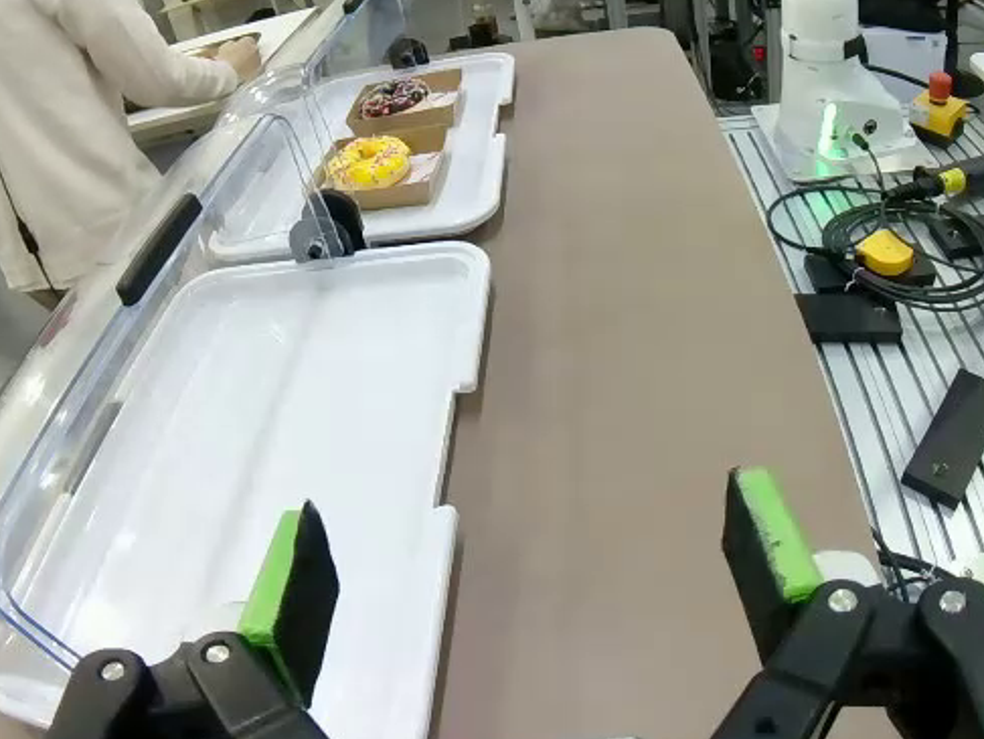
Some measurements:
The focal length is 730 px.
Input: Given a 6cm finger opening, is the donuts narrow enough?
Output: Nope
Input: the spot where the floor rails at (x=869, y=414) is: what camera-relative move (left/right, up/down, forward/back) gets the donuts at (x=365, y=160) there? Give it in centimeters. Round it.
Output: right by 48, down by 26, back by 20
